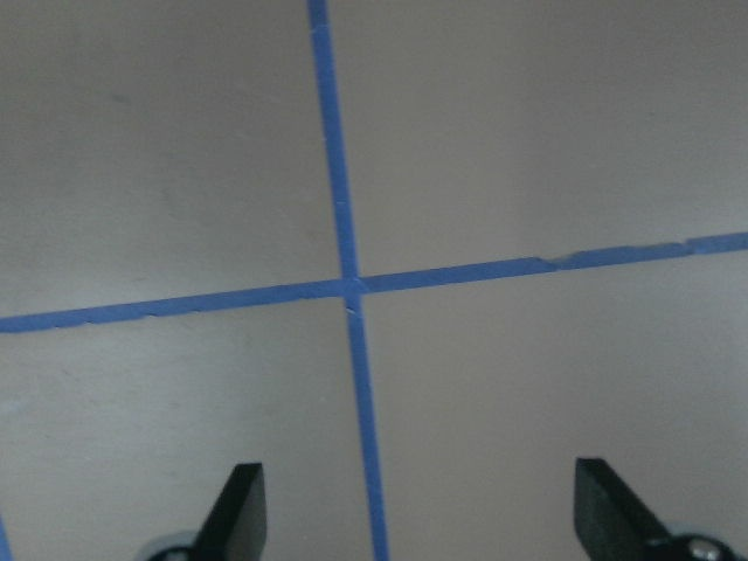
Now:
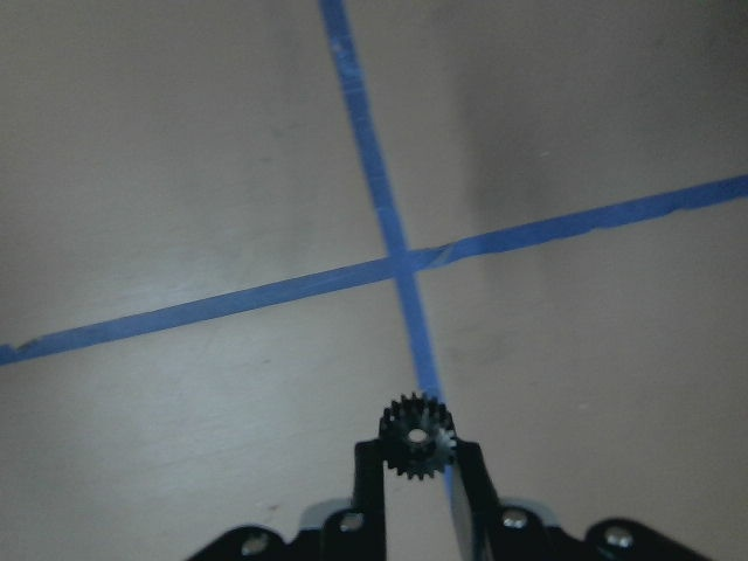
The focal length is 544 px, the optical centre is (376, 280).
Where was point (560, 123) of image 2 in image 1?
[58, 243]
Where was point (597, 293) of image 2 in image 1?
[99, 373]
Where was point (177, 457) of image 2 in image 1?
out of view
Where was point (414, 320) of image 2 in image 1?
out of view
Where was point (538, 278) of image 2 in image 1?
[52, 356]
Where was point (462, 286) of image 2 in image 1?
out of view
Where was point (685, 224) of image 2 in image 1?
[161, 328]
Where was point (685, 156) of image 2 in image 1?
[155, 277]
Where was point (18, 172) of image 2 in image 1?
out of view
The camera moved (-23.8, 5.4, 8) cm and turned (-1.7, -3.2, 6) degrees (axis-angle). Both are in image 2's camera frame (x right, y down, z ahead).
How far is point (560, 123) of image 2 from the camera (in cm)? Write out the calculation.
In image 1: (58, 243)
Lens distortion: small
Corrected for the turn = (58, 243) rotated by (1.7, 3.2, -6) degrees = (94, 259)
Disparity in x = 94 − 560 = -466 px
Pixels from centre = 94 − 376 = -282 px
Depth = (focal length × move right − pixels from centre × move ahead) / disparity = (544 × (-23.8) − (-282) × 8) / (-466) = (-12947.2 − (-2256)) / (-466) = -10691.2 / (-466) = 22.9 cm
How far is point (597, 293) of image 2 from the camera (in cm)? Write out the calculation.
In image 1: (99, 373)
Lens distortion: small
Corrected for the turn = (99, 373) rotated by (1.7, 3.2, -6) degrees = (147, 380)
Disparity in x = 147 − 597 = -450 px
Pixels from centre = 147 − 376 = -229 px
Depth = (focal length × move right − pixels from centre × move ahead) / disparity = (544 × (-23.8) − (-229) × 8) / (-450) = (-12947.2 − (-1832)) / (-450) = -11115.2 / (-450) = 24.7 cm
